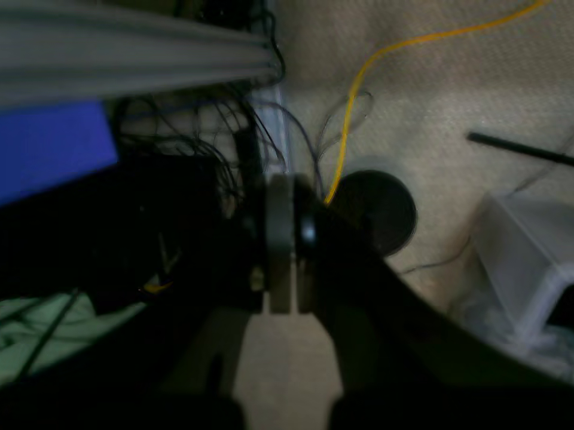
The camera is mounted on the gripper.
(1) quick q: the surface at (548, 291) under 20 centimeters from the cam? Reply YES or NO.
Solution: NO
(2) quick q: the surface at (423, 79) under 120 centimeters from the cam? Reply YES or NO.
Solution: YES
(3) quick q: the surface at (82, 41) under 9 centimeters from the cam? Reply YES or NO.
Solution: NO
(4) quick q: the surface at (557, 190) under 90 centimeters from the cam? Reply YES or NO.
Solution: YES
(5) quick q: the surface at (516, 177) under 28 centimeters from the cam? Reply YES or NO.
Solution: NO
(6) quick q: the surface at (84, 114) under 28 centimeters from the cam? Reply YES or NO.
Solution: YES
